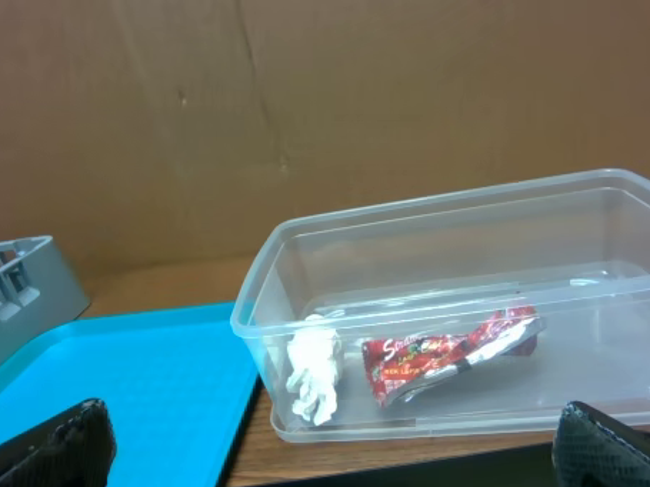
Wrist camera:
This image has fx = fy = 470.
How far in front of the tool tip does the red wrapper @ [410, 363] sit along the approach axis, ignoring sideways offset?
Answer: ~17.6 centimetres
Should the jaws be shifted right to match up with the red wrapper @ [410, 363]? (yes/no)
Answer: yes
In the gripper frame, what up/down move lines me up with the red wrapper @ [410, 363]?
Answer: down 12.0 centimetres
